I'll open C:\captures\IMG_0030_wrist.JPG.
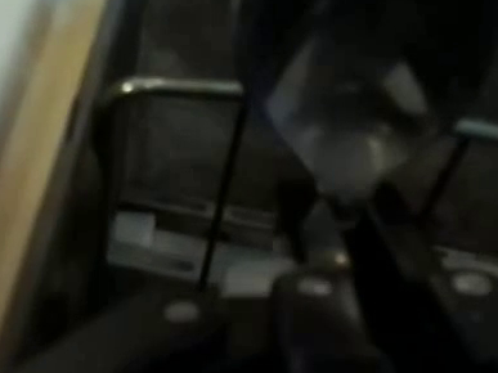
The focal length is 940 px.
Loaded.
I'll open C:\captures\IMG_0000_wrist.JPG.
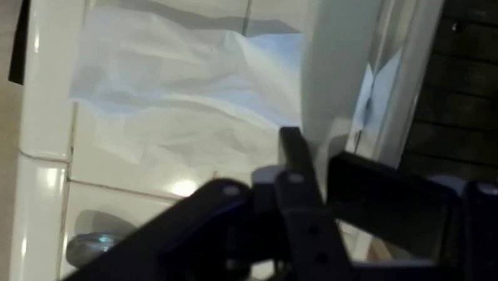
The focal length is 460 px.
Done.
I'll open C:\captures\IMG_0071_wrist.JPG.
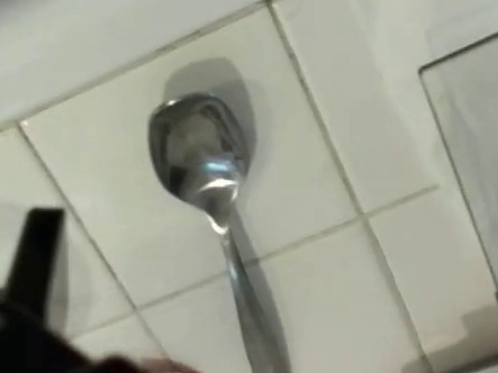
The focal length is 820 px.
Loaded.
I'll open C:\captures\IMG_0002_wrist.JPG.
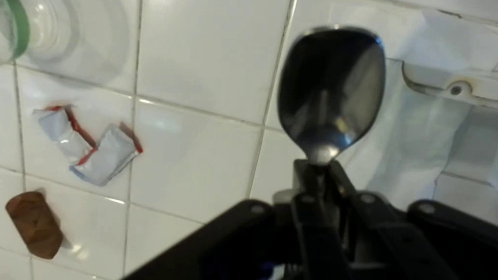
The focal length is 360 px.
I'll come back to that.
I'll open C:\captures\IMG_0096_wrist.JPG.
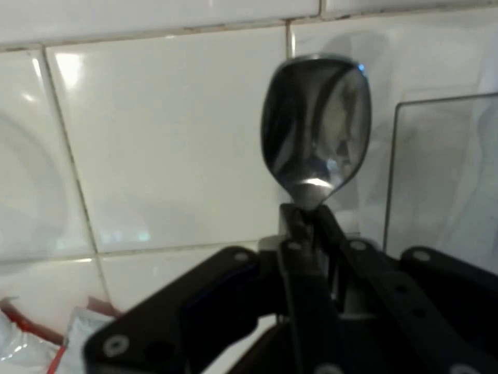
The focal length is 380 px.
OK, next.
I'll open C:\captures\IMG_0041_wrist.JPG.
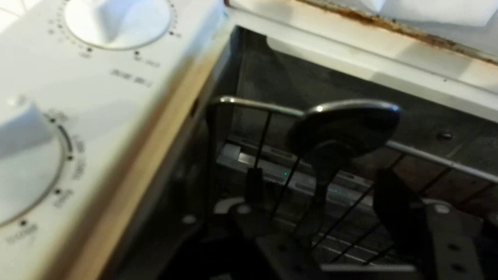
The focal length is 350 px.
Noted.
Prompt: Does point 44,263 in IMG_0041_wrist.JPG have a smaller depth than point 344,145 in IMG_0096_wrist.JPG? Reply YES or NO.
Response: YES

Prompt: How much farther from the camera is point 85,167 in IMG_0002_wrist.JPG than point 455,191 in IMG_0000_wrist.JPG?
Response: 20.6 cm

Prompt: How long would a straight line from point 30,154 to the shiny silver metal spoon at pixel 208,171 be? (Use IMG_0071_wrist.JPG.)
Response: Approximately 7.4 cm

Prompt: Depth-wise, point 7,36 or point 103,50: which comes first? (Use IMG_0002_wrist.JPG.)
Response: Point 7,36

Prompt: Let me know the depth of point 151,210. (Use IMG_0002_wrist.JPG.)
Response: Approximately 34.9 cm

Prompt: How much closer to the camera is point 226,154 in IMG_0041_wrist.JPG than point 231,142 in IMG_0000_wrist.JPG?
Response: 10.9 cm

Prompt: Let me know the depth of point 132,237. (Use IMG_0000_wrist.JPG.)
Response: Approximately 10.3 cm

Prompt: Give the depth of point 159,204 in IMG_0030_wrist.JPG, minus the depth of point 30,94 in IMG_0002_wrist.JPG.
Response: -7.6 cm

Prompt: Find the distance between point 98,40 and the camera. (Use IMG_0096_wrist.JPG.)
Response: Approximately 16.8 cm

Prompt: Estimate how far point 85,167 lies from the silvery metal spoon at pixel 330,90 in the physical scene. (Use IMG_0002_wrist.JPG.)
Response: Approximately 25.8 cm

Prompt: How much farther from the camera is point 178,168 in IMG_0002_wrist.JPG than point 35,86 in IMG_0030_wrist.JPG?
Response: 17.0 cm

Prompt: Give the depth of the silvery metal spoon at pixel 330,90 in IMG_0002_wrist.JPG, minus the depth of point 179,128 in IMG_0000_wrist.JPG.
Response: -17.3 cm

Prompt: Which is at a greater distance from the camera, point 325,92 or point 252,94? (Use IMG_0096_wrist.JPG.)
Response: Point 252,94

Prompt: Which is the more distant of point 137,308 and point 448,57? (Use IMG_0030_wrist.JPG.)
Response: Point 448,57

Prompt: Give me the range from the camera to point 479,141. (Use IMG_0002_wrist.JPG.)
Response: Approximately 26.3 cm

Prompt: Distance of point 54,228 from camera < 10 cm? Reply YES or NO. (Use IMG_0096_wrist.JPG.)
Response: NO

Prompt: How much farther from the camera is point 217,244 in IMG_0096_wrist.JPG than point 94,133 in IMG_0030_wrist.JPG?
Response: 3.7 cm

